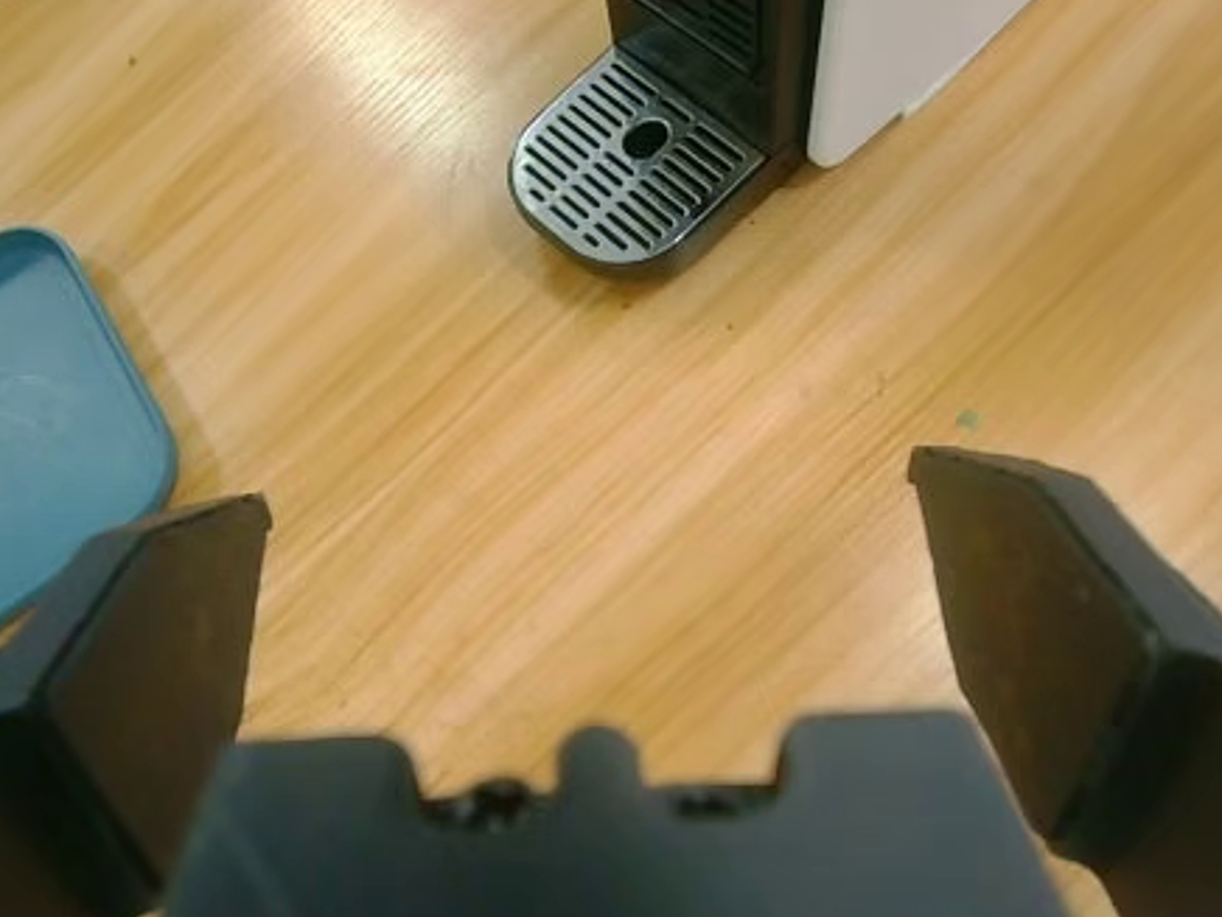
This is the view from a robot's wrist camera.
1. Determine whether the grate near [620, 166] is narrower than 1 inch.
no
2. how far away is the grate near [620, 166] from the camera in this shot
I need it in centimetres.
about 31.8 centimetres
